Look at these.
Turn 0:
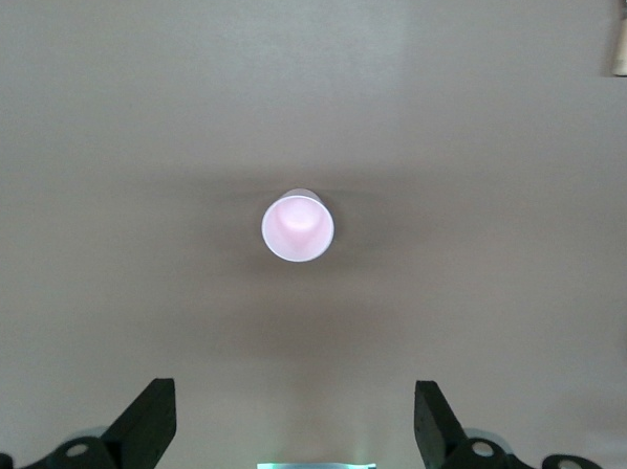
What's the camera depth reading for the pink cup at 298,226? 519mm
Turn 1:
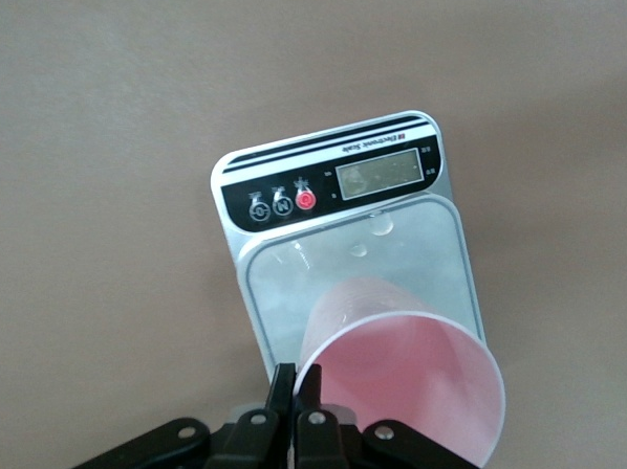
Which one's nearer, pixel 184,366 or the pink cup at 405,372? The pink cup at 405,372
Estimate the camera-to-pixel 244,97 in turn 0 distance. 471mm
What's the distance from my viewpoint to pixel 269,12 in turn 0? 442mm
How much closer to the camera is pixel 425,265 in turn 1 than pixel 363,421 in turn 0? 367mm
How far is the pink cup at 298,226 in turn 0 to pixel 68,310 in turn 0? 335mm
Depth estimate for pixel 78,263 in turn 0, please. 534mm
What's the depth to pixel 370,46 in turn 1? 262mm
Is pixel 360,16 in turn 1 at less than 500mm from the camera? Yes
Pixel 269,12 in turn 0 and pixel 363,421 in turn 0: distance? 577mm
